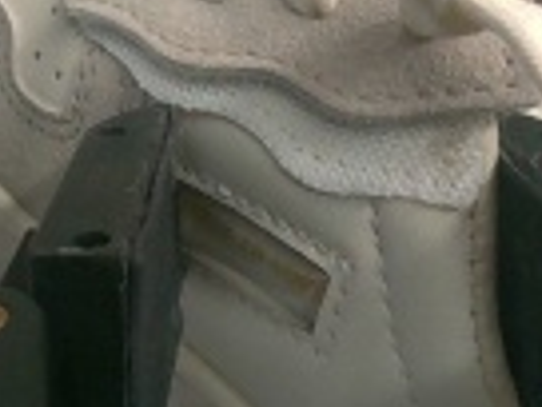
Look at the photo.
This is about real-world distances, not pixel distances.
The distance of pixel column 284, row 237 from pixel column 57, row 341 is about 0.030 m.
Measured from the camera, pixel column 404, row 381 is 0.092 m away.
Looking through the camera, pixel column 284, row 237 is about 0.095 m away.
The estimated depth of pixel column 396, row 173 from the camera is 0.090 m.
